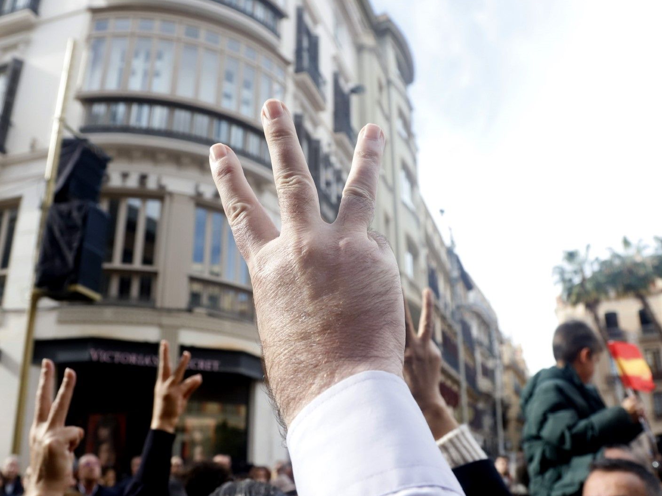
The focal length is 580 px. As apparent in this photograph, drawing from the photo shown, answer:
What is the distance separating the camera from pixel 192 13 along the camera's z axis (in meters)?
14.4

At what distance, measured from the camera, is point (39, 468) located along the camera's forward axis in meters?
2.25

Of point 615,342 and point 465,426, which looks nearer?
point 465,426

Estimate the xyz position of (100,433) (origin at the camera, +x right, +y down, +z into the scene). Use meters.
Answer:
(-4.68, 3.77, 11.85)

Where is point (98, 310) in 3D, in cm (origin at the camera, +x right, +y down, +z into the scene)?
(-483, 129, 1204)

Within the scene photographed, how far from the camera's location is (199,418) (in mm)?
12441

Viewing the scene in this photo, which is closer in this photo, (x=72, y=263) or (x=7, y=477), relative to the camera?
(x=7, y=477)

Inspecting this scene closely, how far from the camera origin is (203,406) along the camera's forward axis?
12692 millimetres

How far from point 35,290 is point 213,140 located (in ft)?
20.6

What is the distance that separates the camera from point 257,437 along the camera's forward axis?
42.1ft

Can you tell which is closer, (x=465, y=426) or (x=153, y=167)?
(x=465, y=426)

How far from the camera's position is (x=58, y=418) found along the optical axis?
7.89 feet

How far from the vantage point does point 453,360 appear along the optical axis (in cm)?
3389

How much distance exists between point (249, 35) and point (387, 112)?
12.9 m

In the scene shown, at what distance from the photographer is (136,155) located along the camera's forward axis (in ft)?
43.4

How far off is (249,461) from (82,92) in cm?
906

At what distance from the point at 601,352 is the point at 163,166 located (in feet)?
37.7

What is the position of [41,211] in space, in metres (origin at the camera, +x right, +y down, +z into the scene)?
(-6.45, -0.81, 12.76)

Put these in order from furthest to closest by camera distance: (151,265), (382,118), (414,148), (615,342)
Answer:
(414,148)
(382,118)
(151,265)
(615,342)

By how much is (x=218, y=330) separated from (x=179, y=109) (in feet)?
17.5

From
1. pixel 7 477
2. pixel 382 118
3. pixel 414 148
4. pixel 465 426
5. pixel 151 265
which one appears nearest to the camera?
pixel 465 426

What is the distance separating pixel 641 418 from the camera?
12.1 ft

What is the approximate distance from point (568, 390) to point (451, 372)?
28977mm
